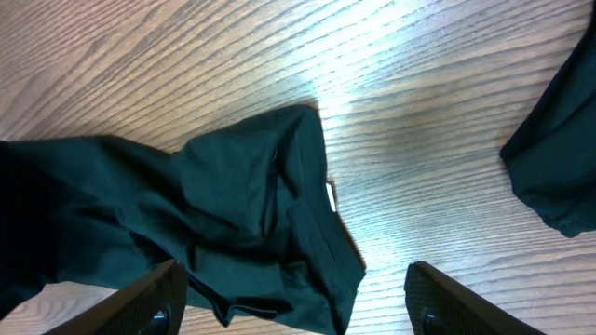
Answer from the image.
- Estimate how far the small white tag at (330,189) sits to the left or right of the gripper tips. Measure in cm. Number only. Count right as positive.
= 3.0
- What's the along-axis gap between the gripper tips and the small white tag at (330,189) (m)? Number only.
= 0.164
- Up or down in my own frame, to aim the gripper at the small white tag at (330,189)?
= down
